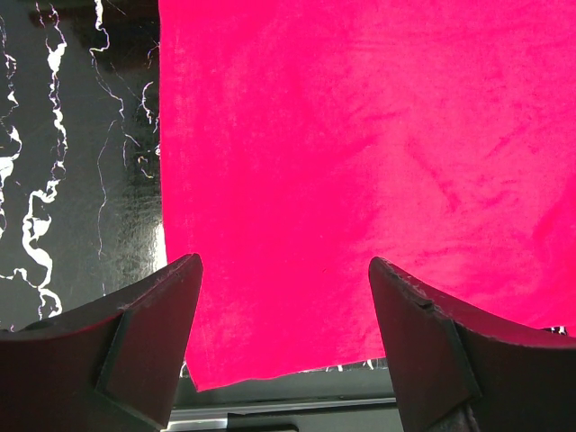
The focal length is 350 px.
From the camera, how far is the spot at pixel [496, 219]? [cm] Format: JSON
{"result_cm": 39.1}
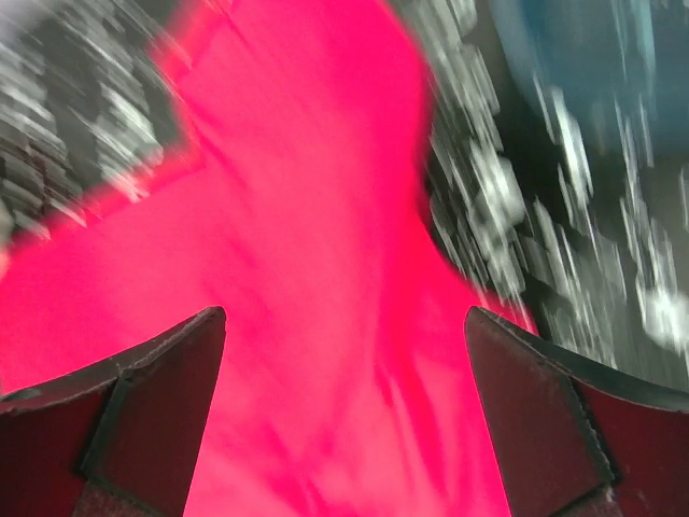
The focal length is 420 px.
From the camera, how far is the spot at pixel [543, 478]? [cm] Format: JSON
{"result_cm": 9.3}
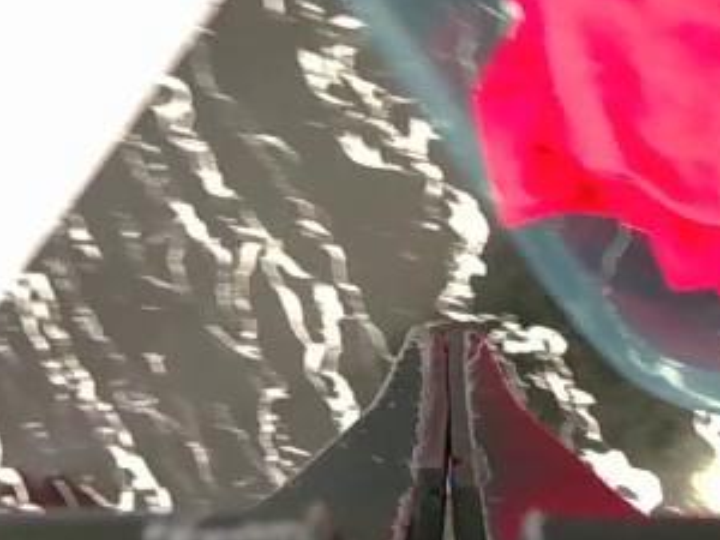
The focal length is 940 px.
From the camera, how far is the spot at pixel [46, 212]? [cm] Format: JSON
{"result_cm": 67.7}
